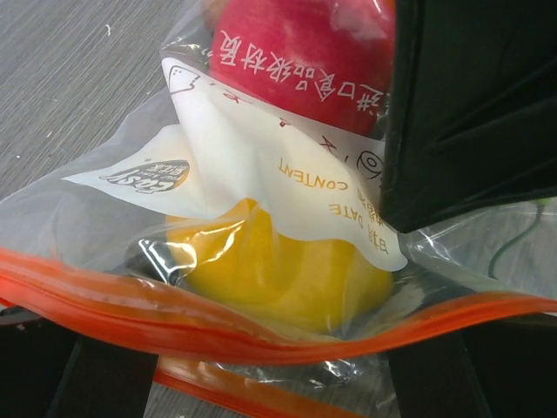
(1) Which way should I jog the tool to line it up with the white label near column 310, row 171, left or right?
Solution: Right.
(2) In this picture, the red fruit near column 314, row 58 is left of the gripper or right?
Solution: Right.
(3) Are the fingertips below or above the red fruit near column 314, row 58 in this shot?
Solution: The fingertips appear below the red fruit near column 314, row 58 in the shot.
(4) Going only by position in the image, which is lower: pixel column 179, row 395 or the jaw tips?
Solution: Pixel column 179, row 395 is lower in the image.
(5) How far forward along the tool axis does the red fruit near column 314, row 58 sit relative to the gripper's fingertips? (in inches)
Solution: About 1 inch.
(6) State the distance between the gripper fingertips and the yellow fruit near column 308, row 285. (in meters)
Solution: About 0.07 meters.
